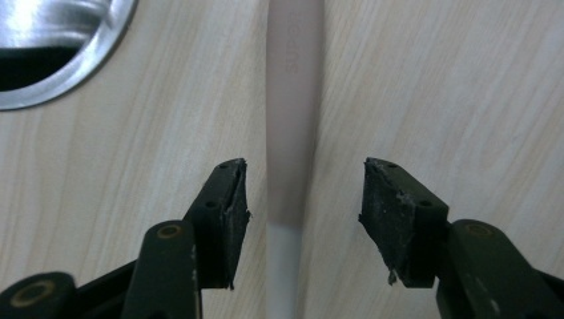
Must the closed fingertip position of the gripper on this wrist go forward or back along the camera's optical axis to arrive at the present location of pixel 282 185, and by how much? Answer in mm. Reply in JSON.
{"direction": "forward", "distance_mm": 21}

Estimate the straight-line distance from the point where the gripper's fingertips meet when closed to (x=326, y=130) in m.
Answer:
0.032

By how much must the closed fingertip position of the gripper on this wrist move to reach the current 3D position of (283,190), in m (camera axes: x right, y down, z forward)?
(-0.009, 0.007, 0.022)

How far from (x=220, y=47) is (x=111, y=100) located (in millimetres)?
58

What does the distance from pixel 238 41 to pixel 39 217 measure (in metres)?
0.133

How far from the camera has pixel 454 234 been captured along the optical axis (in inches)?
2.58

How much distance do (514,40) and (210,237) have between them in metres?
0.153

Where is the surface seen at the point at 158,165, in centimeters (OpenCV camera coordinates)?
(-6.0, 0.3, 14.0)

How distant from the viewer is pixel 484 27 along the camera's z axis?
0.128 metres

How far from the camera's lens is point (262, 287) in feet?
0.479

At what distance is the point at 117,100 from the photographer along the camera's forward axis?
0.136 metres

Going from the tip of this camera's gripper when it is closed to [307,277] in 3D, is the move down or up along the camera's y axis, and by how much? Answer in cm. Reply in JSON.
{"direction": "down", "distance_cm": 5.1}

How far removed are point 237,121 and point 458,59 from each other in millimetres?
105

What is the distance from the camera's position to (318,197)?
0.140m

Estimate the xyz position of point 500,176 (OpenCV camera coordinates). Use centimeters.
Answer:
(10.4, 0.8, 13.6)

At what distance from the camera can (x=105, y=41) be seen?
0.130 metres

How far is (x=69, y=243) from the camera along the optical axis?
0.146 meters

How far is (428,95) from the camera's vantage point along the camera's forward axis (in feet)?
0.434

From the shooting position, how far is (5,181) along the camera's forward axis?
0.468 feet

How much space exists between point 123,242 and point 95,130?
57mm

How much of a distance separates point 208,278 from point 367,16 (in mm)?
124

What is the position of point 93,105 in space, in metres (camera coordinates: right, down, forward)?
(-0.090, -0.026, 0.137)
